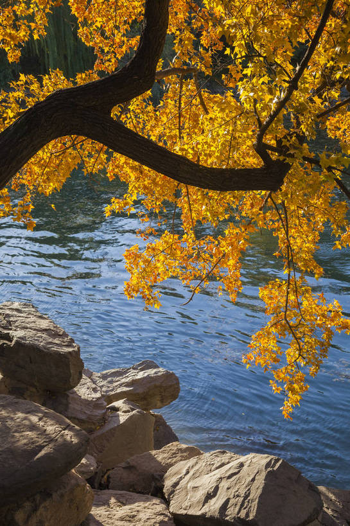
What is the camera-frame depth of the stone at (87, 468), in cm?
378.1
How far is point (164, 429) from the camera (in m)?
5.352
